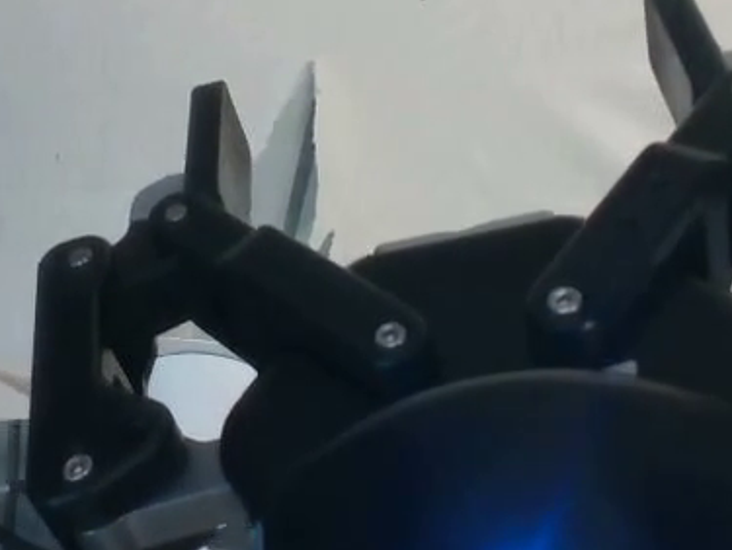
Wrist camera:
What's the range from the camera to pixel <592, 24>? ~65.0 cm
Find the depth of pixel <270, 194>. ~71.0 cm
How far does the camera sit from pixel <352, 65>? ~65.4 cm
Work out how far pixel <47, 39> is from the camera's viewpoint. ~62.6 cm
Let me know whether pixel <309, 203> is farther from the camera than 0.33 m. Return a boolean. true
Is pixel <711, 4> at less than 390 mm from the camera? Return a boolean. false
